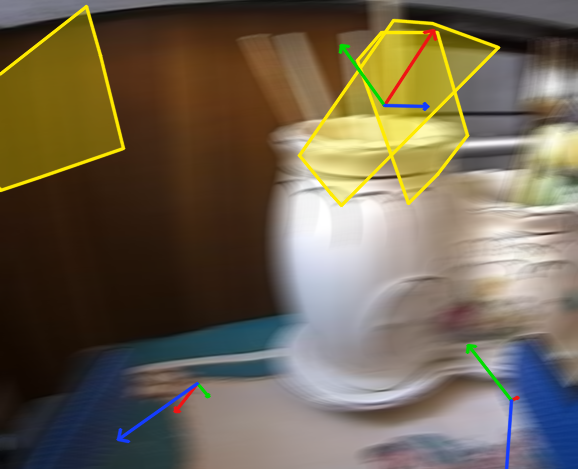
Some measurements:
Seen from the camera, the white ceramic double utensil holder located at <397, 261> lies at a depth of 19.9 cm.
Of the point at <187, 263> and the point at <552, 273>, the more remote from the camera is the point at <187, 263>.
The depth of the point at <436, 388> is 25.8 cm.
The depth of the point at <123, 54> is 38.5 cm.
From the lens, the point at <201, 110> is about 42.1 cm away.
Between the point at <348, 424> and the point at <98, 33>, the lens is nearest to the point at <348, 424>.
